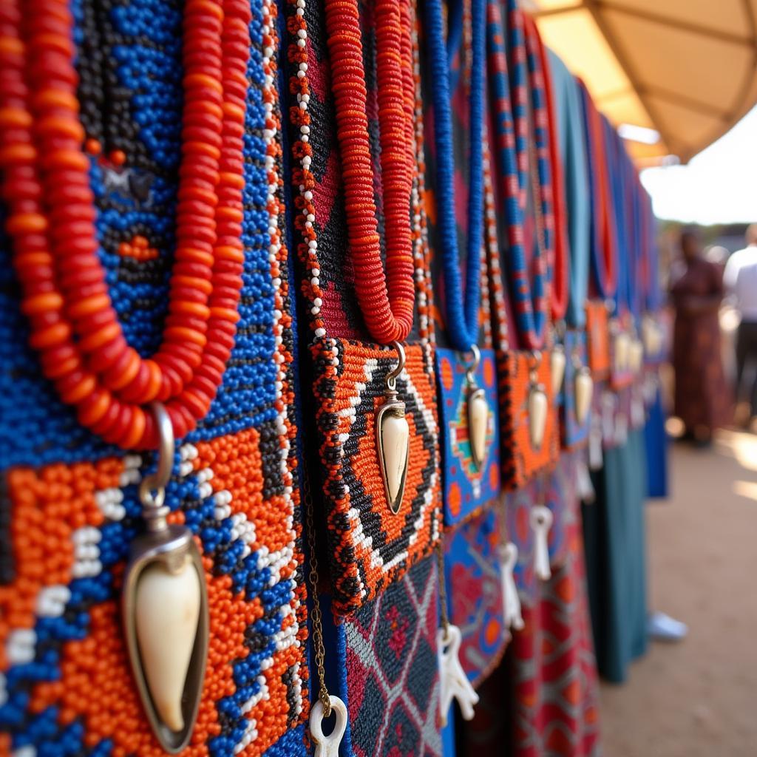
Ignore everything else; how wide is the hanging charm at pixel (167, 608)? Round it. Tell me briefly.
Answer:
That'd be about 2 cm.
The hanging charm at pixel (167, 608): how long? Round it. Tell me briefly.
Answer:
I'd guess 9 cm.
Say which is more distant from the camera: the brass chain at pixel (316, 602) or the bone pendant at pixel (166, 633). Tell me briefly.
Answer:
The more distant is the brass chain.
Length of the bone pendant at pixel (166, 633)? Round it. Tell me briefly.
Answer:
Maybe 4 cm.
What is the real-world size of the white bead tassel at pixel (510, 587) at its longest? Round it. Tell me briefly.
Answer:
I'd say 5 cm.
